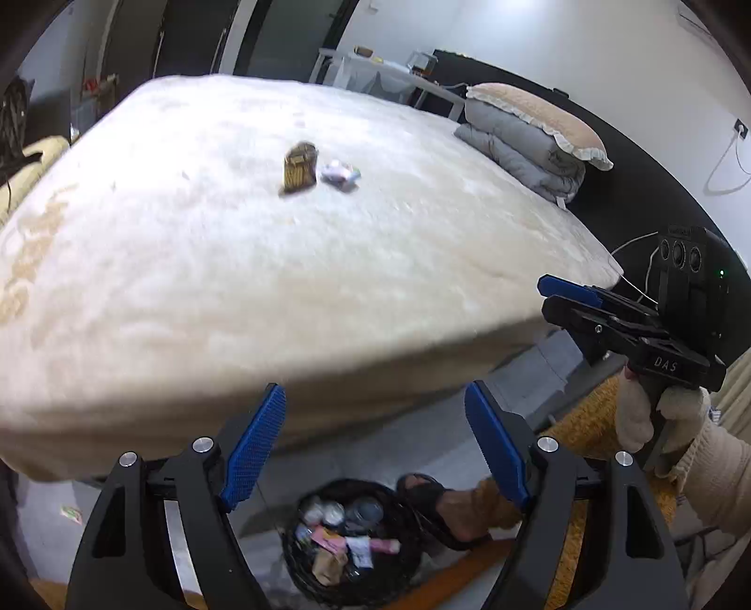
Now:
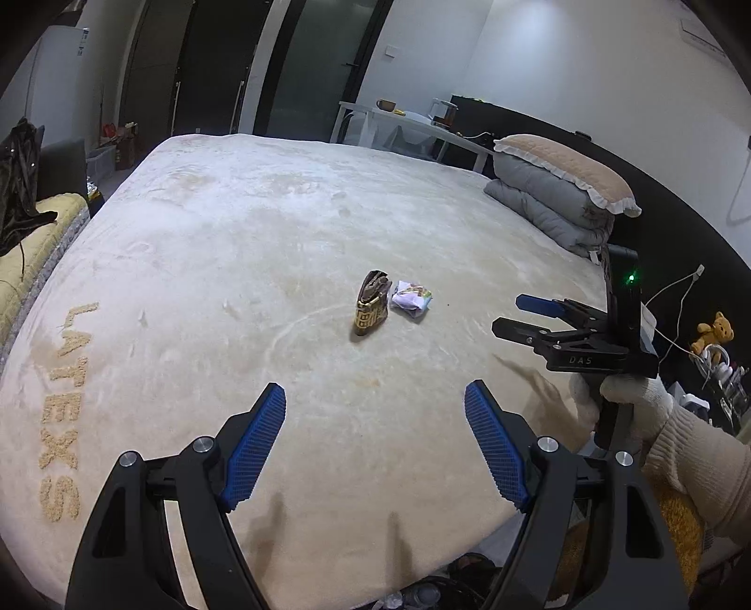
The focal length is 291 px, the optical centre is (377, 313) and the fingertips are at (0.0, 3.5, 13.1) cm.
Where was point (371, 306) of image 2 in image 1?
[296, 164]
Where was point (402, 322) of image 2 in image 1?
[329, 190]
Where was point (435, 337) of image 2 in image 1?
[358, 203]
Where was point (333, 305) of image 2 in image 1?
[269, 173]
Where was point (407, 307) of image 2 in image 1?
[335, 178]
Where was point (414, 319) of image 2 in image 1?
[341, 190]
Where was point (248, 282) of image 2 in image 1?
[202, 159]
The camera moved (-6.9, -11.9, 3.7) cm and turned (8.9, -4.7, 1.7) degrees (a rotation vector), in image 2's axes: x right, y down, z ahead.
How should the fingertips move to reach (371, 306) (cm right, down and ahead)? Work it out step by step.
Match in image 1: (296, 164)
Lens distortion: too large to triangulate
Depth ≈ 29.6 cm
Right of the camera = (x − centre x) × depth / focal length = (371 − 377) × 29.6 / 291 = -0.6 cm
Down from the camera = (y − centre y) × depth / focal length = (306 − 313) × 29.6 / 291 = -0.7 cm
Offset = (right, down, depth) − fingertips = (-0.6, -0.7, 29.6) − (0.0, 3.5, 13.1) = (-0.6, -4.2, 16.5) cm
If I closed now, would that point be between the fingertips? no
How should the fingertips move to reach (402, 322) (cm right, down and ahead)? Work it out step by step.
Match in image 1: (329, 190)
Lens distortion: too large to triangulate
Depth ≈ 35.8 cm
Right of the camera = (x − centre x) × depth / focal length = (402 − 377) × 35.8 / 291 = 3.1 cm
Down from the camera = (y − centre y) × depth / focal length = (322 − 313) × 35.8 / 291 = 1.1 cm
Offset = (right, down, depth) − fingertips = (3.1, 1.1, 35.8) − (0.0, 3.5, 13.1) = (3.1, -2.4, 22.7) cm
If I closed now, would that point be between the fingertips? no
